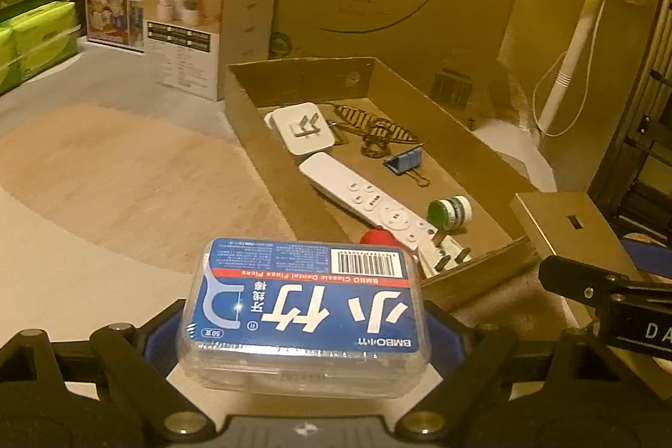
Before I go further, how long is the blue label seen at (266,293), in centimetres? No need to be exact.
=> 7 centimetres
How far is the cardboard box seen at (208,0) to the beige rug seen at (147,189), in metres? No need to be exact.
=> 0.23 metres
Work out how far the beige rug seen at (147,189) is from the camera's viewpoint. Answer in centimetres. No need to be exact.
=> 36 centimetres
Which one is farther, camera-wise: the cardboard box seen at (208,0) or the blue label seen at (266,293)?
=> the cardboard box
